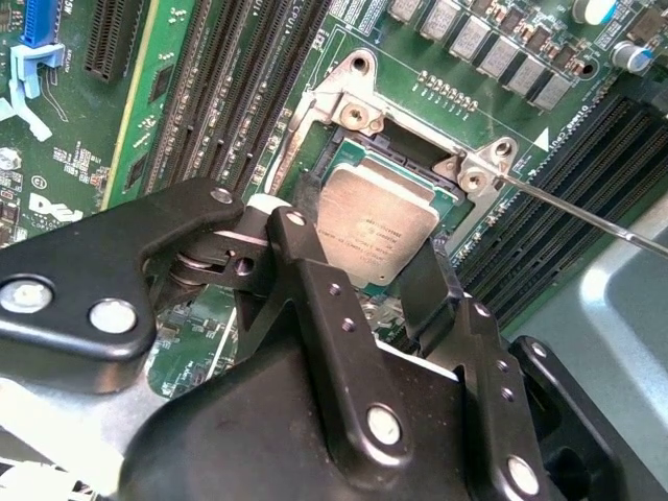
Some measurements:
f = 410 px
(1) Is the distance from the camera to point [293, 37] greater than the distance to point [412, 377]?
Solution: Yes
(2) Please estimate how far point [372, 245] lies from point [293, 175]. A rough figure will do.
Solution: 38 millimetres
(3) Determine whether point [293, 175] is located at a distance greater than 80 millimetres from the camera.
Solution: Yes
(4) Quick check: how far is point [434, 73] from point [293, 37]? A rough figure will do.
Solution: 44 millimetres
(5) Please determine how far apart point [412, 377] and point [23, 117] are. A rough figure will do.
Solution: 127 millimetres
